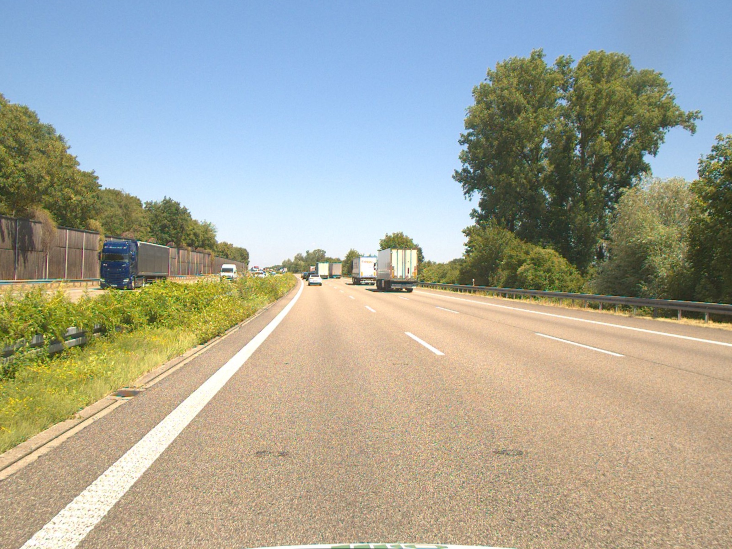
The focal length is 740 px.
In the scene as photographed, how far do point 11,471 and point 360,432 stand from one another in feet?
10.4

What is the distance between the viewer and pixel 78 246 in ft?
242

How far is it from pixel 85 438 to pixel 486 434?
3897mm

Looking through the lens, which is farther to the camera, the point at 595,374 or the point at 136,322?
the point at 136,322

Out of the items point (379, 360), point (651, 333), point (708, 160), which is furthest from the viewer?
point (708, 160)

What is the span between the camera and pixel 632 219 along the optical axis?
127 ft

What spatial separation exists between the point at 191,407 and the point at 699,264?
2942 centimetres

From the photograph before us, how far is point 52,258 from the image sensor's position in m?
68.0

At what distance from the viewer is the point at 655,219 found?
1436 inches

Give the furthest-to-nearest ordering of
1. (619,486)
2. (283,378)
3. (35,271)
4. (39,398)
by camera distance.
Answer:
1. (35,271)
2. (283,378)
3. (39,398)
4. (619,486)

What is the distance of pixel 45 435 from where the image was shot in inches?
281

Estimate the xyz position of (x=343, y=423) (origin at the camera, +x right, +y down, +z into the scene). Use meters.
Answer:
(-0.24, 1.52, 7.91)

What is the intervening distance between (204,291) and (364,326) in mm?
5399

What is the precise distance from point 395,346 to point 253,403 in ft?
25.9

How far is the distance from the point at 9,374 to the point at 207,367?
405 centimetres

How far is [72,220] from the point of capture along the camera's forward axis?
74.0 metres

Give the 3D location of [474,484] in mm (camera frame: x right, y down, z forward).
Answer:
(817, 1509, 5586)

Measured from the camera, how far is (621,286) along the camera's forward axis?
39.8 meters

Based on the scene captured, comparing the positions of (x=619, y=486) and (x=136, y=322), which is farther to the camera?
(x=136, y=322)

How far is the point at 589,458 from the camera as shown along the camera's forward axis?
6506 millimetres

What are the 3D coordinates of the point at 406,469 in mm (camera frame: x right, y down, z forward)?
(328, 1520, 6053)

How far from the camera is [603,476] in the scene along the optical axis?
5.86m

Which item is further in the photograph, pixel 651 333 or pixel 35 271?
pixel 35 271
